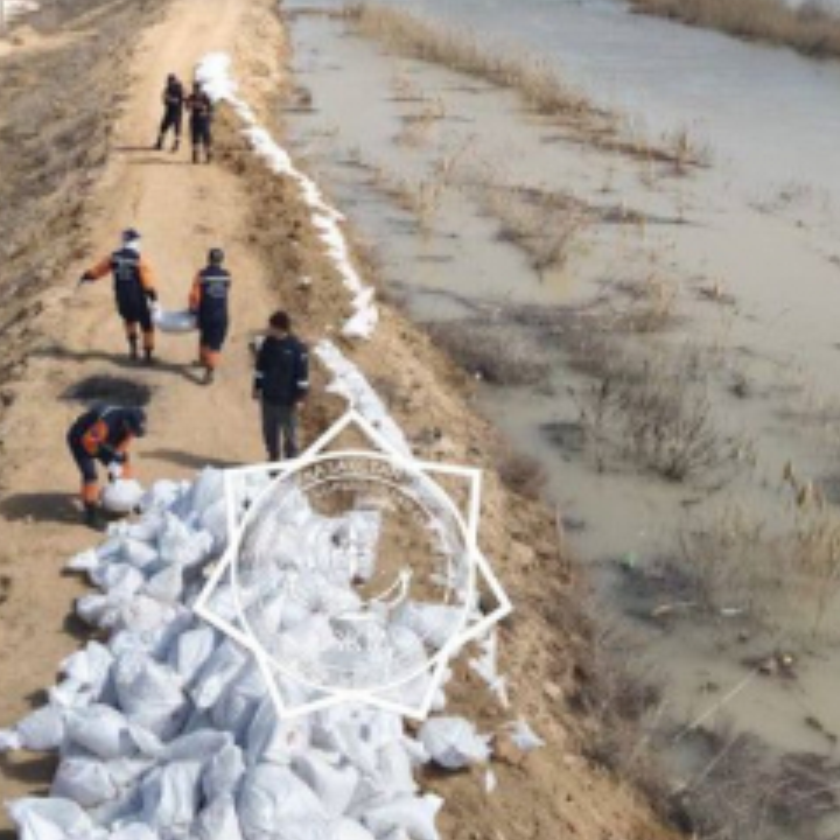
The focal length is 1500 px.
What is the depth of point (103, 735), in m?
6.381
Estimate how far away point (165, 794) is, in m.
5.836
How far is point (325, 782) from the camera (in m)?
5.918
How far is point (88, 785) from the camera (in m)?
6.117
